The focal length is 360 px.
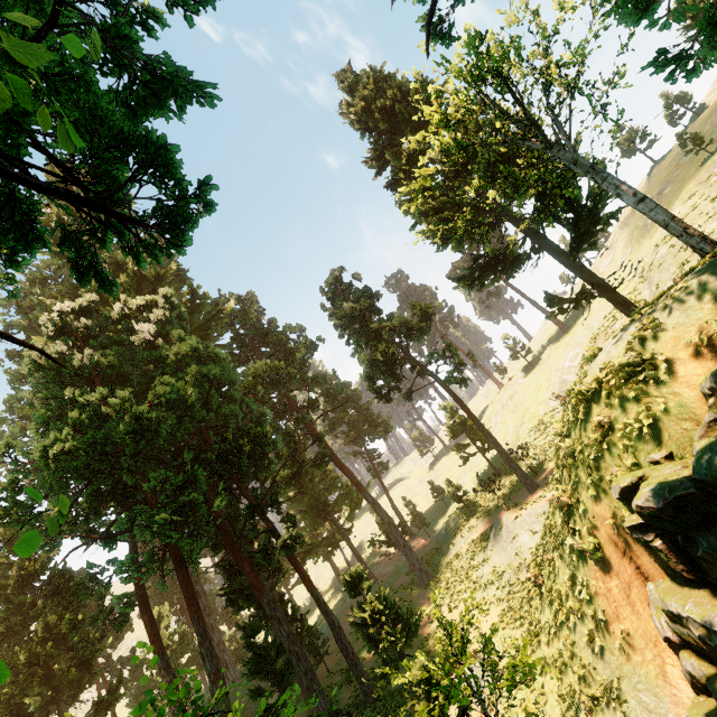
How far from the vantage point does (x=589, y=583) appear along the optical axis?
10.8 m

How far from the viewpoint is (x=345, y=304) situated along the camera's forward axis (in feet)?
96.9

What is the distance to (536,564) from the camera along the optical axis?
51.3 feet

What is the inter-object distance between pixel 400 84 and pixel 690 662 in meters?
31.1

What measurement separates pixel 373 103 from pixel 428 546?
129 ft

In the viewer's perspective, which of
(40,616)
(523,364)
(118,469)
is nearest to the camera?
(118,469)

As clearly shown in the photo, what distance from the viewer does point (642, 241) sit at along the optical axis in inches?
1555

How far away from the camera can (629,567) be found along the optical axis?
9484mm

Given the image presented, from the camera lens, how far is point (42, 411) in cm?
1869

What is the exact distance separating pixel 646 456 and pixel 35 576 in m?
40.4

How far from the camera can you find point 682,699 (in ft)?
26.5

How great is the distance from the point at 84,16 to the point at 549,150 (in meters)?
13.1

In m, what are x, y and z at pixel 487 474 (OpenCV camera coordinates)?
(13.43, 12.04, 37.22)

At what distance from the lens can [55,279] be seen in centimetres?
5153

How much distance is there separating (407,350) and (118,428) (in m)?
21.7

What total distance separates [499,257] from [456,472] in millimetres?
37557

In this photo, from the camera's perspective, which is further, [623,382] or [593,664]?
[593,664]

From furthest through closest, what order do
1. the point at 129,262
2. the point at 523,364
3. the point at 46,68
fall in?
1. the point at 523,364
2. the point at 129,262
3. the point at 46,68

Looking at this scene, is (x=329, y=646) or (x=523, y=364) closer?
(x=329, y=646)

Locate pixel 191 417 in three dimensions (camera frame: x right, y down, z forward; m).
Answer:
(-10.63, 3.73, 22.75)

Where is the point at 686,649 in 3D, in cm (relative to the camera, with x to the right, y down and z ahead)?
(714, 634, 781)

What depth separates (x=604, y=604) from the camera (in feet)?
33.6

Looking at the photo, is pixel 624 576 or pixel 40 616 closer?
pixel 624 576
